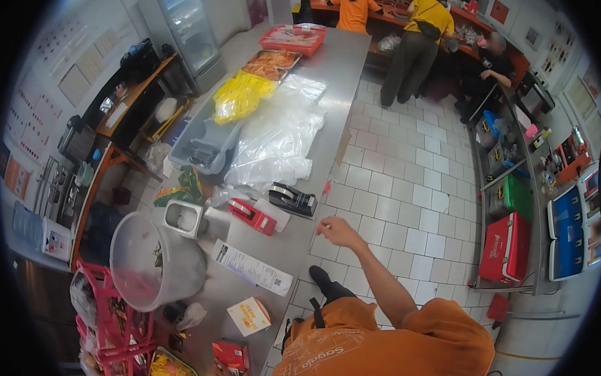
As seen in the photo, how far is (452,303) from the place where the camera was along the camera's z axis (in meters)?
0.244

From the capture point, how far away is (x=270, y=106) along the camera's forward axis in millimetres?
833

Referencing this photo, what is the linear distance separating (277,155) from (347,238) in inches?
16.13

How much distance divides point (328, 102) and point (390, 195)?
1026 millimetres

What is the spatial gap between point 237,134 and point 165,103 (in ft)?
6.226

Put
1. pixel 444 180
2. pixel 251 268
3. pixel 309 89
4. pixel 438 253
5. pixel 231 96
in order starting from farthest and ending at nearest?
pixel 444 180, pixel 438 253, pixel 309 89, pixel 231 96, pixel 251 268

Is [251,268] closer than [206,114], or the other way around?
[251,268]

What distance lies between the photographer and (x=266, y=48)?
1036 mm

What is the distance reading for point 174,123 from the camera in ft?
6.435

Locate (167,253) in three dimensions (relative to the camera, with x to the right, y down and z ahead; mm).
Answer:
(-341, 167, 411)

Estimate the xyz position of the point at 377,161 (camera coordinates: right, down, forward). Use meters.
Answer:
(0.690, -0.233, 1.699)

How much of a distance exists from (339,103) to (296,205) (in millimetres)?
546

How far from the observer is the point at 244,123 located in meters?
0.805

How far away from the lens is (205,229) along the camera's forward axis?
690mm

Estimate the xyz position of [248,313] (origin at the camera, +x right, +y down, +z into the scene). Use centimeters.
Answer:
(-16.6, 39.5, 53.0)

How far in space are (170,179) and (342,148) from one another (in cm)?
158.1

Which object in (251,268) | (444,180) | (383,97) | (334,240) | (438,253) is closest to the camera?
(334,240)

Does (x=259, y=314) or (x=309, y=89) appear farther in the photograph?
(x=309, y=89)

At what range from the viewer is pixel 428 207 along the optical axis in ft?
4.870

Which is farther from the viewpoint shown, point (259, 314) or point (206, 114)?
point (206, 114)

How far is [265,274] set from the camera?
61.7cm

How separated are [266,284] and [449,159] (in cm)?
204.3

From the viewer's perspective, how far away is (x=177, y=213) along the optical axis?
698mm
